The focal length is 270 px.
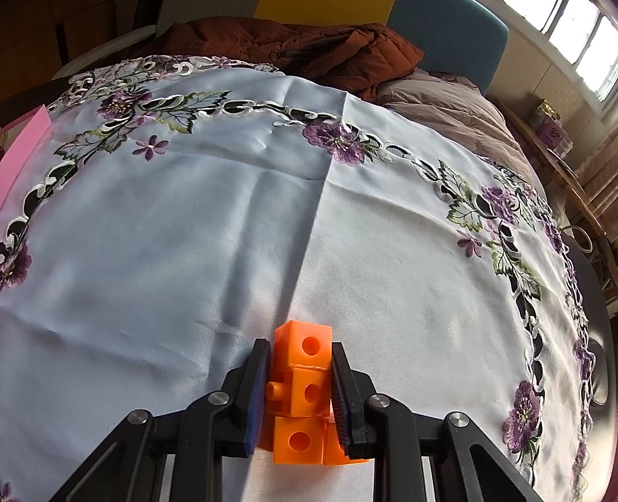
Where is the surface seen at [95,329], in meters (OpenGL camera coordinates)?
(-0.105, -0.036, -0.096)

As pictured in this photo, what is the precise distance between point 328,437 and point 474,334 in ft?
0.421

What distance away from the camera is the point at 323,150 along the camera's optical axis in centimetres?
21.0

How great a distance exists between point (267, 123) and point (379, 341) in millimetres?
194

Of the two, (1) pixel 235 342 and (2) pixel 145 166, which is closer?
(1) pixel 235 342

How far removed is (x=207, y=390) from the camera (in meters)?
0.100

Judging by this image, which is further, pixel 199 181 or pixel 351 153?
pixel 351 153

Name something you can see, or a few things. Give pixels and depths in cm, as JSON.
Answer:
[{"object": "white embroidered cloth", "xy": [211, 219], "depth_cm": 14.8}]

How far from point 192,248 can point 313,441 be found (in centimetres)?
11.3

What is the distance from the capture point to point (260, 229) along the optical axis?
153 millimetres

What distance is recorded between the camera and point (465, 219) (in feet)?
0.711

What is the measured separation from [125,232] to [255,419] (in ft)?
0.411

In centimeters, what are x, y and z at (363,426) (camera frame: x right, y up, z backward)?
(1.7, -5.2, -6.7)

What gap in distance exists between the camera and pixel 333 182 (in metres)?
0.191

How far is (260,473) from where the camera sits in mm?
83

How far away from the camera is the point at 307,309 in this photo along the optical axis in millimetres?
134

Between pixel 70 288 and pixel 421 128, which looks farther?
pixel 421 128

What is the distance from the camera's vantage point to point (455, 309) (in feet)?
0.530
